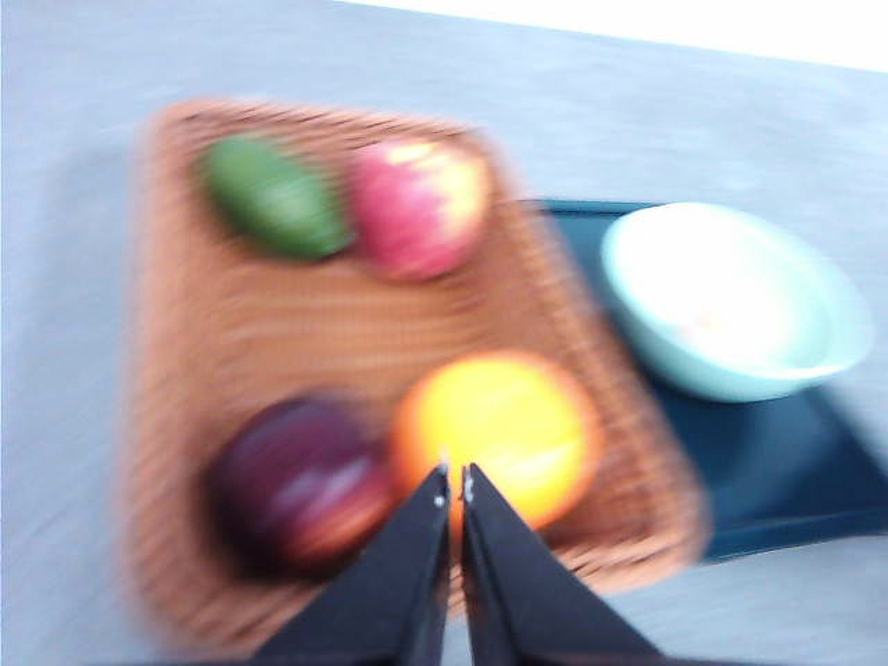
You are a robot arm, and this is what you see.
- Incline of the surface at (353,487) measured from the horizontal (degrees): 35
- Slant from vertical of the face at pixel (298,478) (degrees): 72
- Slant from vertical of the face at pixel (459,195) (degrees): 40
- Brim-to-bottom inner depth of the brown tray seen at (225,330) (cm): 5.6
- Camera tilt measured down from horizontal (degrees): 46
